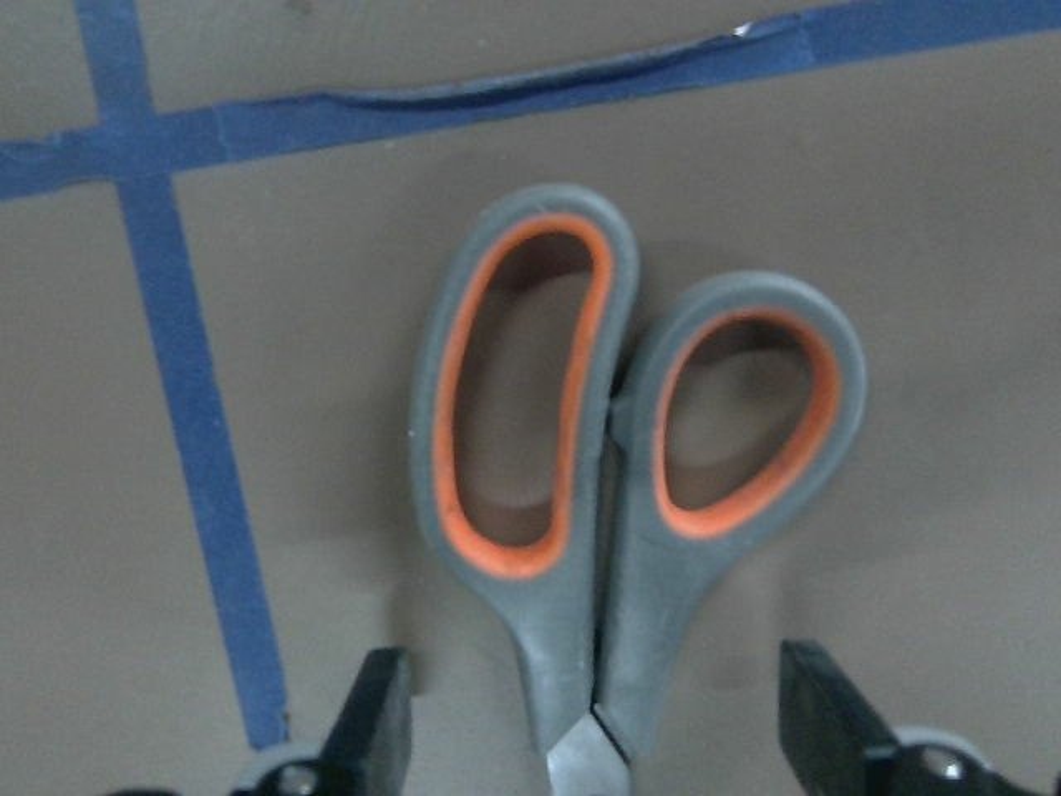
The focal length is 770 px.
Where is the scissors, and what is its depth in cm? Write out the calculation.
Location: (594, 708)
Edge pixels: (417, 370), (727, 568)
Size in pixels = sqrt((727 - 417)**2 + (568 - 370)**2) = 368 px
Physical size ~ 6.9 cm
Depth = focal length * physical size / size in pixels = 770 * 6.9 / 368 = 14.4 cm
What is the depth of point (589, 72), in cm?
13.4
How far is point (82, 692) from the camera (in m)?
0.15
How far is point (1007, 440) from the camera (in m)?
0.15
